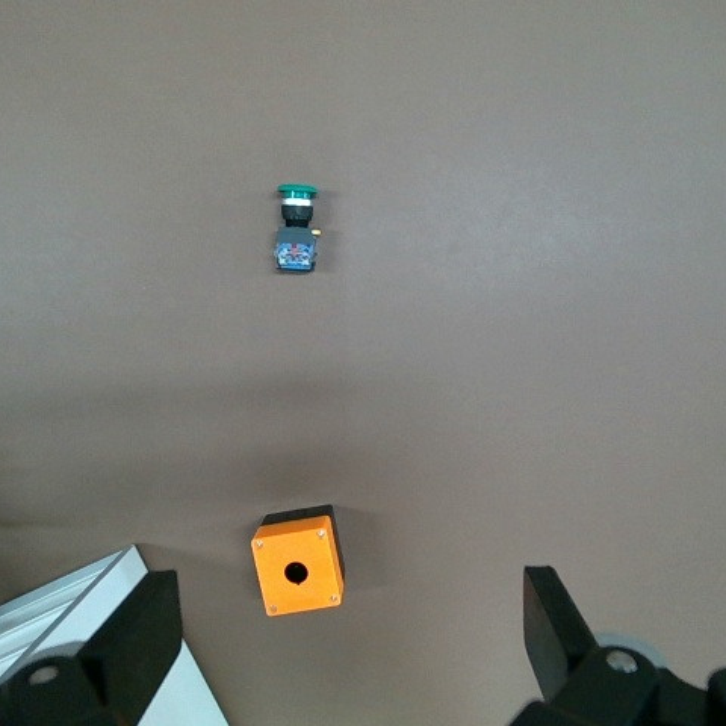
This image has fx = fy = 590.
Best lateral move for the gripper to line up with the green cap at pixel (291, 189): left.
Shifting the orange box at pixel (298, 560) onto where the green cap at pixel (291, 189) is means going, along the camera's axes, 0.5 cm left, 34.4 cm up and 0.9 cm back.
